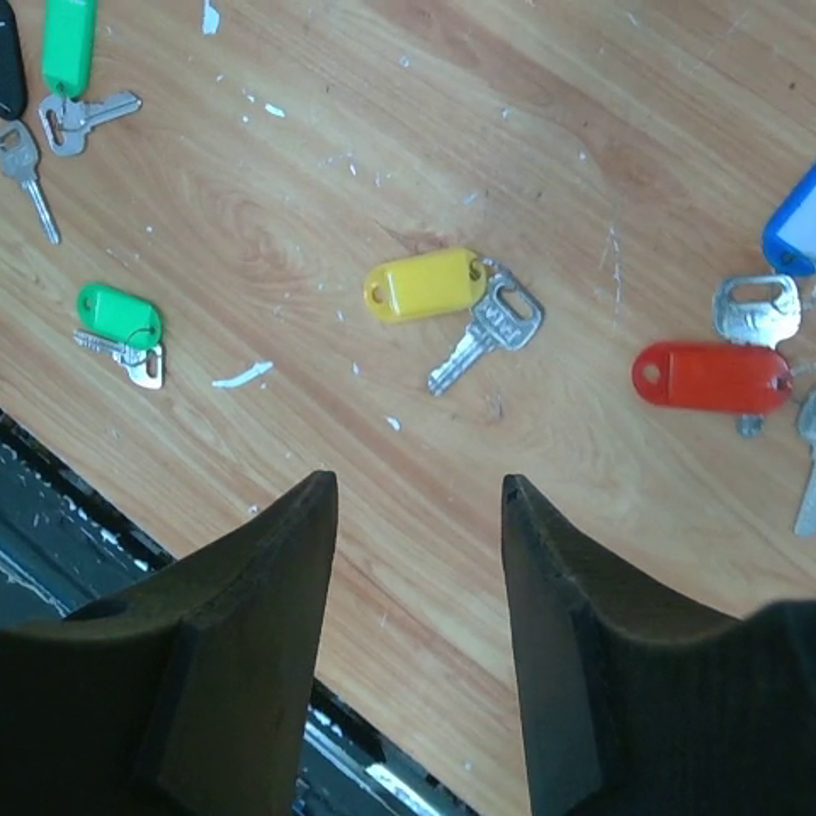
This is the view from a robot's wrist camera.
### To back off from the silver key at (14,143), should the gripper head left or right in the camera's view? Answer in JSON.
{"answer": "right"}

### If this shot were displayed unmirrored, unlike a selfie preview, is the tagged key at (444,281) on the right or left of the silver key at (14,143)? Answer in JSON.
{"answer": "right"}

